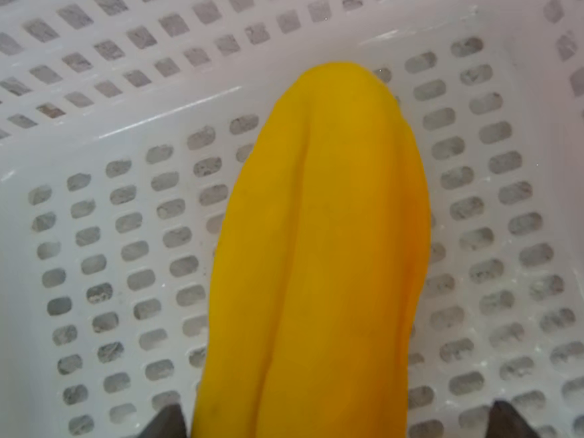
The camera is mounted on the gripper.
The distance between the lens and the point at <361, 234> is 9.6cm.
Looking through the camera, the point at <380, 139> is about 10.0cm away.
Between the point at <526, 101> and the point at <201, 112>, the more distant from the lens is the point at <201, 112>.
